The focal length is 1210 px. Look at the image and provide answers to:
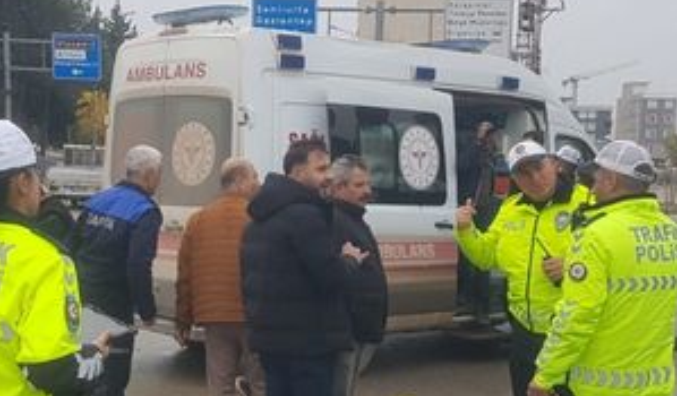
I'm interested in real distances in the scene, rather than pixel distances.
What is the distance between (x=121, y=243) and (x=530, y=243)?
2146 mm

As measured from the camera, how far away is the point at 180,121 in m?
8.75

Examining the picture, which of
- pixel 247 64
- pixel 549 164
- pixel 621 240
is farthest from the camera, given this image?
pixel 247 64

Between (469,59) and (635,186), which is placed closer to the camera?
(635,186)

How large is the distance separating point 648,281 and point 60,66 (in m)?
43.8

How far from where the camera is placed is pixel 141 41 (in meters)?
9.23

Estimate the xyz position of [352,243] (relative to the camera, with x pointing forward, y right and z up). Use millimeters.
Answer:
(5344, 59, -201)

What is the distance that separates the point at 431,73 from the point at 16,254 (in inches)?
279

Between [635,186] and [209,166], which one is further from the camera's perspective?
[209,166]

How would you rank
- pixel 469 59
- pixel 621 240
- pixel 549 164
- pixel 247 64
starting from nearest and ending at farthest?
pixel 621 240
pixel 549 164
pixel 247 64
pixel 469 59

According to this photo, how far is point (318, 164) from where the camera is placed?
204 inches

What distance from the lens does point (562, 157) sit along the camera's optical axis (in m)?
6.12

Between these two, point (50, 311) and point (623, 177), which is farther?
point (623, 177)

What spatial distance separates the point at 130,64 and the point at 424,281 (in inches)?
111

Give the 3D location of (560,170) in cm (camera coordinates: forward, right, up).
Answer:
(583, 105, 13)

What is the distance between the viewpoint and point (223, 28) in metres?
8.72

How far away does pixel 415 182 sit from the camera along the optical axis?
371 inches

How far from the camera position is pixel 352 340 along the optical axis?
530 cm

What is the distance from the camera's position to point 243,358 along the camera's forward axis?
246 inches

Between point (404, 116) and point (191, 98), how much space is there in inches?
66.2

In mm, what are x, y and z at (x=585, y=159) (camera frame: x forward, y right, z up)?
(10967, 2201, 340)

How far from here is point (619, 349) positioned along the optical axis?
442 cm

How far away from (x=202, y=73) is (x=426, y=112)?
74.2 inches
